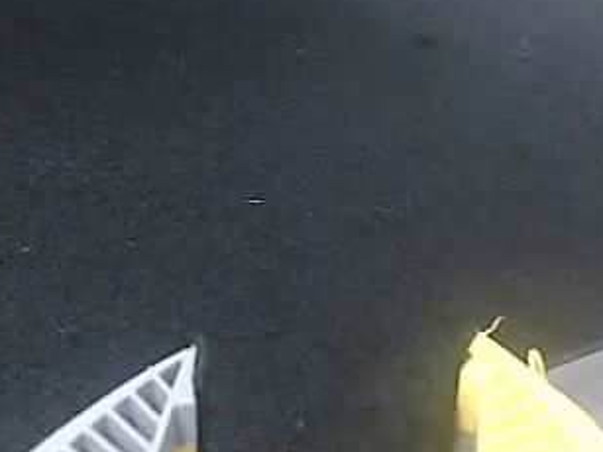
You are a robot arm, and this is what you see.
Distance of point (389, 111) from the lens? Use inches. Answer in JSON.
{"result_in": 12.5}
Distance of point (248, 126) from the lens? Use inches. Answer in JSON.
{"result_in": 11.6}
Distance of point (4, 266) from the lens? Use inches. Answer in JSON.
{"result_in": 9.2}
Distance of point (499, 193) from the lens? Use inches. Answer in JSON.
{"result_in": 11.8}
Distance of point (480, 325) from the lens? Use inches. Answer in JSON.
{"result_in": 10.1}
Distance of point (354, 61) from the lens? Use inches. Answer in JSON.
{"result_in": 13.1}
